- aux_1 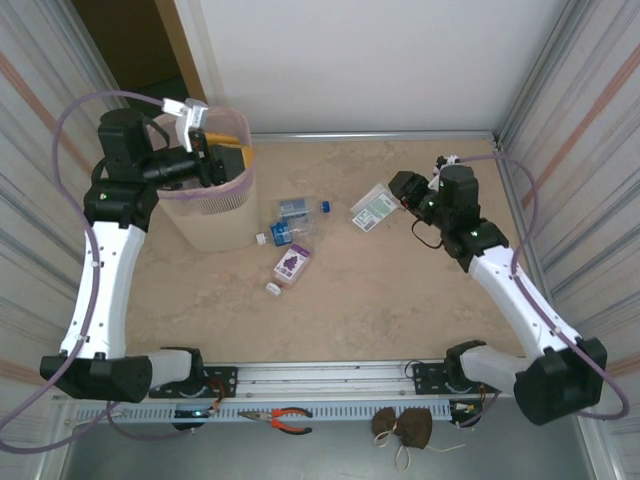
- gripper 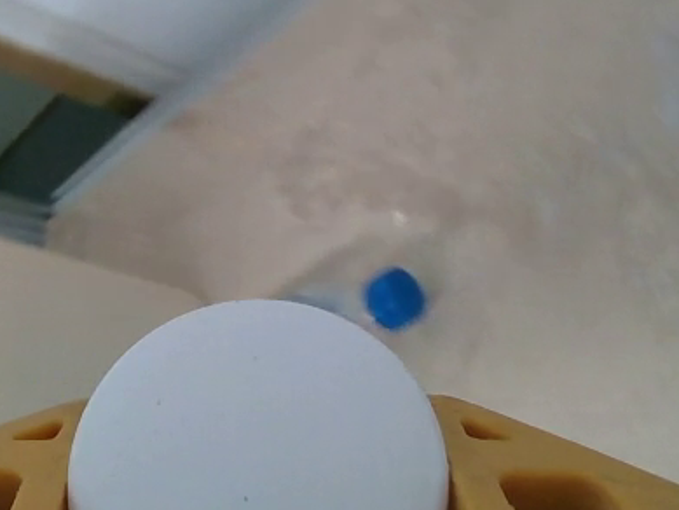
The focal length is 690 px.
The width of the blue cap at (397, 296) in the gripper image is 3 cm.
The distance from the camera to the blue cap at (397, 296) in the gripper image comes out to 37 cm.
